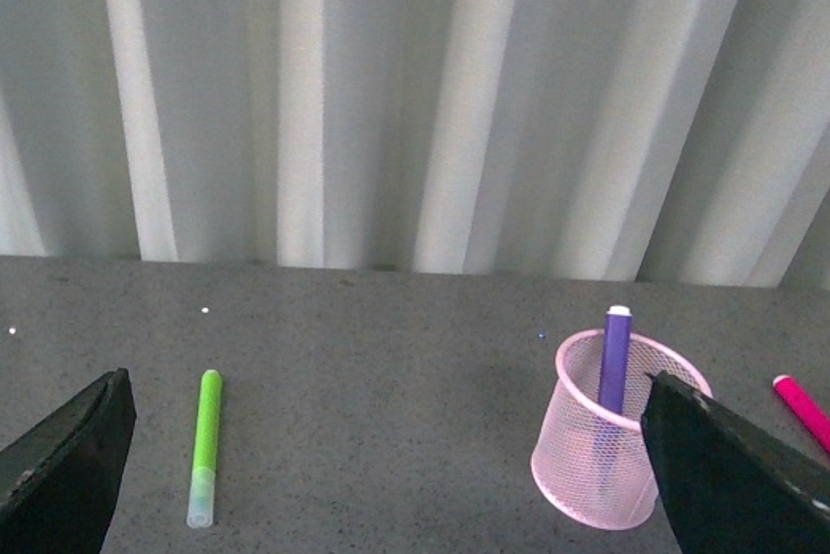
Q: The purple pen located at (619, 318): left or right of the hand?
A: right
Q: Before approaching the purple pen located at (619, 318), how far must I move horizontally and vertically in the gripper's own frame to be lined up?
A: right 18.1 cm, down 16.3 cm
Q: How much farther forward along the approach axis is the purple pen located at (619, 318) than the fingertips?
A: 25.7 cm
